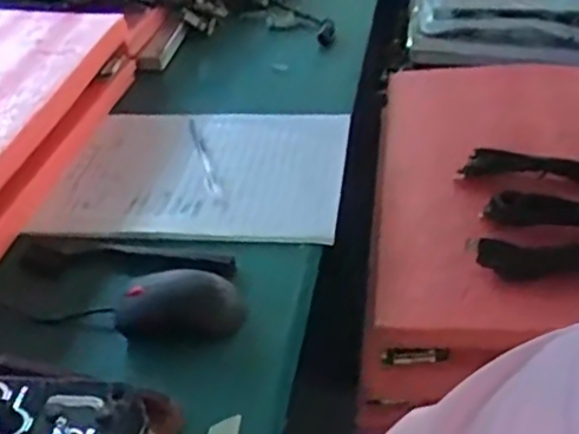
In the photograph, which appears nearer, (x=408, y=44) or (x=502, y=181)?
(x=502, y=181)

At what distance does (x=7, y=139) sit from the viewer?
635mm

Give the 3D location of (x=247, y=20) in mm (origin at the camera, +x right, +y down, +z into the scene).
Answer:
(-56, -261, 964)

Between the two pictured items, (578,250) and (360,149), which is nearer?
(578,250)

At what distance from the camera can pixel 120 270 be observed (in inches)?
23.76

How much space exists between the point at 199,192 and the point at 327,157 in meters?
0.147

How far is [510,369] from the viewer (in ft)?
0.900

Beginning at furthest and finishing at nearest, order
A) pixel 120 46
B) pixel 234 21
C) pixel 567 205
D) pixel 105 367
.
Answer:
1. pixel 234 21
2. pixel 120 46
3. pixel 567 205
4. pixel 105 367

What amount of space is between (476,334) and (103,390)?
0.933ft

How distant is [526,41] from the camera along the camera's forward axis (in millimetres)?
999

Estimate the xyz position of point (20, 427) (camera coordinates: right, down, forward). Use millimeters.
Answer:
(-149, 117, 406)

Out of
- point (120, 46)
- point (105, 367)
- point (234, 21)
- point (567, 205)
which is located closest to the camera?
point (105, 367)

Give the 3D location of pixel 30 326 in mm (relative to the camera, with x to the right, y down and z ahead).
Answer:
(-200, 84, 566)

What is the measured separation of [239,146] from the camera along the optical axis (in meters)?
0.729

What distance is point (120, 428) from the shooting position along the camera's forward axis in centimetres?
41.7

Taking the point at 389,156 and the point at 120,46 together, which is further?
the point at 389,156

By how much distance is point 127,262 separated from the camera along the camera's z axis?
0.609 metres

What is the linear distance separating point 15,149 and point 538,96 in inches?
23.15

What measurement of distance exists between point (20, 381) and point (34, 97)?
338 millimetres

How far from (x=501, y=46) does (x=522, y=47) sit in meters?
0.029

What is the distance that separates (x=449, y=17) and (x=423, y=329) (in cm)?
57.0

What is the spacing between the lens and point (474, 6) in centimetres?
98.5

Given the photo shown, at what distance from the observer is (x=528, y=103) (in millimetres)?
862
